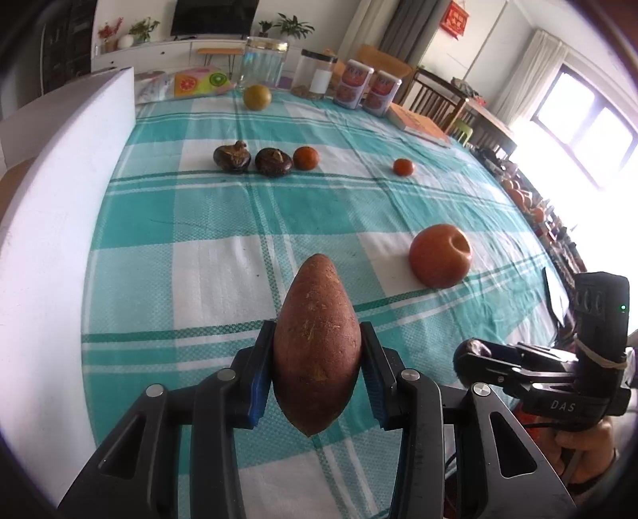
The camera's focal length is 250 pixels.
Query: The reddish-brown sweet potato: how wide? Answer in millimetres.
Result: 35 mm
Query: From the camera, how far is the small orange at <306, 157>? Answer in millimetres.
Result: 275 mm
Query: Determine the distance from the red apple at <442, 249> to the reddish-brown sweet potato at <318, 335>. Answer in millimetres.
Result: 174 mm
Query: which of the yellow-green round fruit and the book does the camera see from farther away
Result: The book
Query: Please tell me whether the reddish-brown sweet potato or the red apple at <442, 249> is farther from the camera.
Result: The red apple
